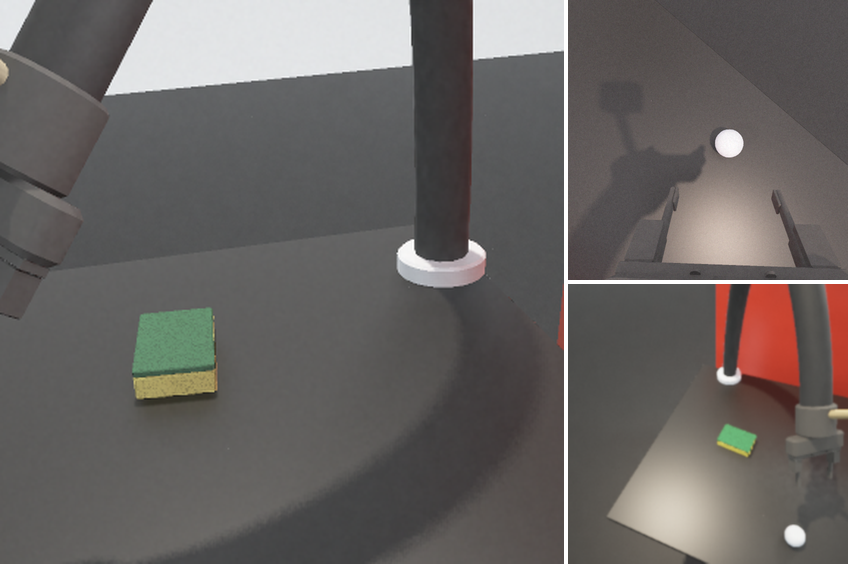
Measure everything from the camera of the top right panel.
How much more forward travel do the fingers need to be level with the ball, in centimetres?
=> About 13.0 centimeters.
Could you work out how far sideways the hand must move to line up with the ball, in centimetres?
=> Probably 1.3 centimeters to the right.
